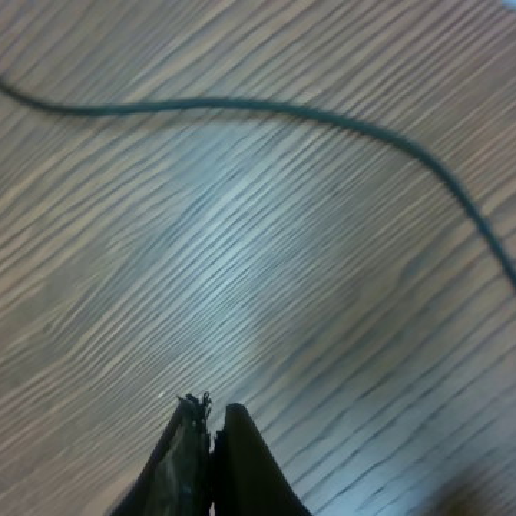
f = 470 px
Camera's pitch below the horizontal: 86 deg
